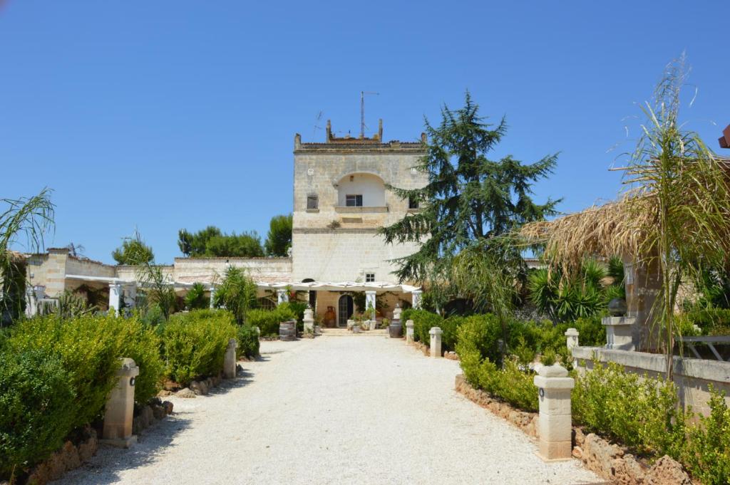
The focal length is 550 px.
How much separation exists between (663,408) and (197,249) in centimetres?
5151

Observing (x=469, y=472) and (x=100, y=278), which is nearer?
(x=469, y=472)

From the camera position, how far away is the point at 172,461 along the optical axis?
5.45 meters

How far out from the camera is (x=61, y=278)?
85.3ft

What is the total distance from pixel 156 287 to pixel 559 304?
11.8 meters

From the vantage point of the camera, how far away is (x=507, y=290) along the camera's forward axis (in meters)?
12.0

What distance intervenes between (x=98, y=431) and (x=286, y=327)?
50.8 ft

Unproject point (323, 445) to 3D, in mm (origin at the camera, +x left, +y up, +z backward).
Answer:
(463, -2258, -6098)

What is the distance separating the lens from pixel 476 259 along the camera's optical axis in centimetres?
1123

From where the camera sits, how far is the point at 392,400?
880 centimetres

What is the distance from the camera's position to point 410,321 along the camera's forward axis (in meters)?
19.4

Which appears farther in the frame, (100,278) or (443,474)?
(100,278)

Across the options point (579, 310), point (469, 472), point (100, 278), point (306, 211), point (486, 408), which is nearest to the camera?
point (469, 472)

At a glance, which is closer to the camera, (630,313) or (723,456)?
(723,456)

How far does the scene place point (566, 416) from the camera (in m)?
5.42

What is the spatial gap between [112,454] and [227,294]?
1203cm

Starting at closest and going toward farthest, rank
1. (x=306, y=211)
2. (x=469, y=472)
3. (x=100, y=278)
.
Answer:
(x=469, y=472) < (x=100, y=278) < (x=306, y=211)

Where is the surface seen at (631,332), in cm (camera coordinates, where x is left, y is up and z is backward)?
(-333, -112, -684)

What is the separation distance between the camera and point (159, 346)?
28.7 ft

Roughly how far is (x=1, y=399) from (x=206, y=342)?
5586 millimetres

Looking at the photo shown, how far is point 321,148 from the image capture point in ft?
105

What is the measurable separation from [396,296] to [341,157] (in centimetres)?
872

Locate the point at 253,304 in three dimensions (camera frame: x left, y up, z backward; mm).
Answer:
(5220, -2902, -25672)
